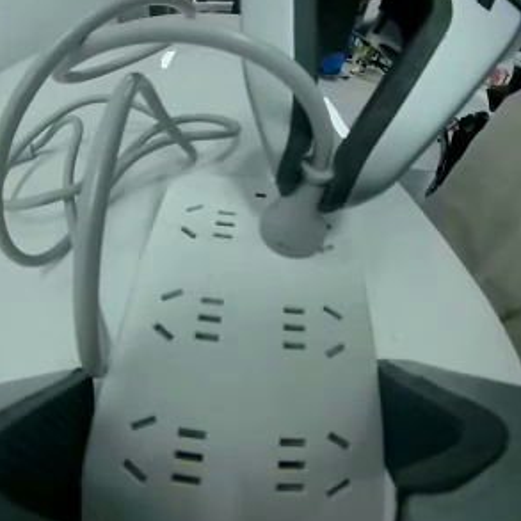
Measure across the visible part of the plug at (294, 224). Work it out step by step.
Real span: about 2.9 cm
Endpoints: (260, 234), (327, 216)
Span in pixels = sqrt((327 - 260)^2 + (234 - 216)^2) = 69 px
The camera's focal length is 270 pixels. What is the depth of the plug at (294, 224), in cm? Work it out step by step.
Distance = focal length * real span / span in pixels = 270 * 2.9 / 69 = 11.3 cm
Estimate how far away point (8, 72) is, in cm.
32.4
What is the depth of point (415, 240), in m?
0.15
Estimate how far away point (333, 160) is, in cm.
7.7
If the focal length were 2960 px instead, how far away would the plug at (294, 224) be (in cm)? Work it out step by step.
Distance = focal length * real span / span in pixels = 2960 * 2.9 / 69 = 124.4 cm
